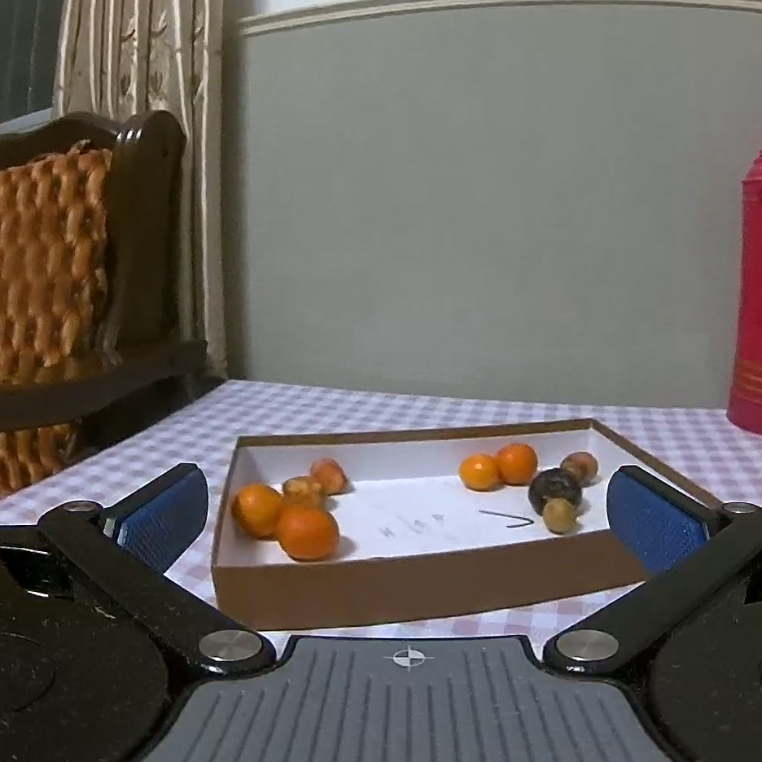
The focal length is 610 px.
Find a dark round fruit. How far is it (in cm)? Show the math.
Pixel: (556, 482)
Endpoints: (528, 494), (580, 484)
Apparent size = sqrt((580 - 528)^2 + (494 - 484)^2) = 53 px
Actual size: about 4.1 cm
Distance = focal length * actual size / apparent size = 610 * 4.1 / 53 = 47.2 cm
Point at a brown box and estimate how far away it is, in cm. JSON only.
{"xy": [430, 563], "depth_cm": 31.6}
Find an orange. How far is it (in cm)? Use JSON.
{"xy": [308, 534], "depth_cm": 37.4}
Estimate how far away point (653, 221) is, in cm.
73.2
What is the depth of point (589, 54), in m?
0.72
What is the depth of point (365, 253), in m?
0.84
